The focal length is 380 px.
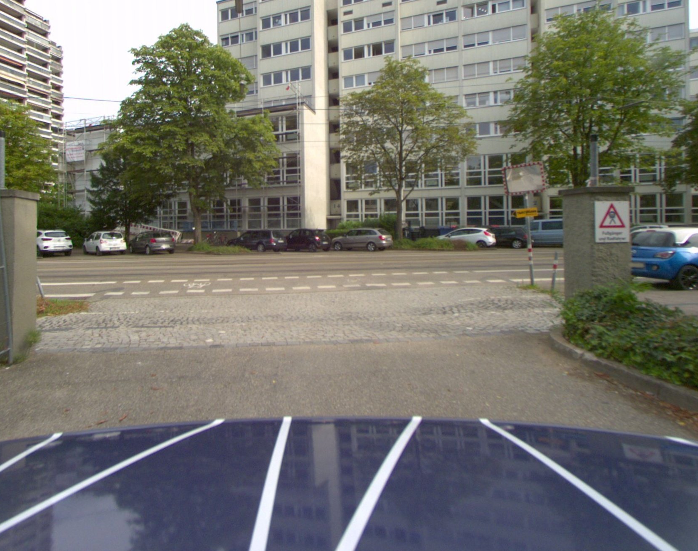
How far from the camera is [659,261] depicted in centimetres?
1029

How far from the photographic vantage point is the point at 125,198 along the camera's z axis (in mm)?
24222

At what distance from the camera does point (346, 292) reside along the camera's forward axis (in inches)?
414

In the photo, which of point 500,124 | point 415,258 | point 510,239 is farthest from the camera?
point 500,124

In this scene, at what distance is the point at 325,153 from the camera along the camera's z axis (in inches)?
1432

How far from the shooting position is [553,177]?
32.4 m

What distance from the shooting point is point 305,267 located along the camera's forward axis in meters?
15.5

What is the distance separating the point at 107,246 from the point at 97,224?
25.5 ft

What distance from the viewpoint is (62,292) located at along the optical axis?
9.93 metres

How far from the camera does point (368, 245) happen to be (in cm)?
2466

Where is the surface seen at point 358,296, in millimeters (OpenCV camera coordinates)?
(140, 489, 9936)

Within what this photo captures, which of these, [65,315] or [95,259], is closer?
[65,315]

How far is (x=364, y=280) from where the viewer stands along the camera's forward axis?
40.4 ft

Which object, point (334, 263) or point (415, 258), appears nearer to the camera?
point (334, 263)

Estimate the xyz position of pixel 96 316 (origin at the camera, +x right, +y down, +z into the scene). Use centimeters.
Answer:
(-525, 89, 739)

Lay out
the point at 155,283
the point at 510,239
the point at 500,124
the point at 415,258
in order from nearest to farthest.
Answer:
the point at 155,283
the point at 415,258
the point at 510,239
the point at 500,124

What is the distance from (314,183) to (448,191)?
12.8 meters

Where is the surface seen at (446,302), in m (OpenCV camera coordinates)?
(2.11, 0.56, 9.37)

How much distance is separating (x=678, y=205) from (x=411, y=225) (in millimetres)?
23988

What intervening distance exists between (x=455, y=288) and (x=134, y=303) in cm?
849

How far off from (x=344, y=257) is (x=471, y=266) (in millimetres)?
6300

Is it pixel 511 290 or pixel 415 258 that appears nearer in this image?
pixel 511 290

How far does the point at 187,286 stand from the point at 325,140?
93.8ft
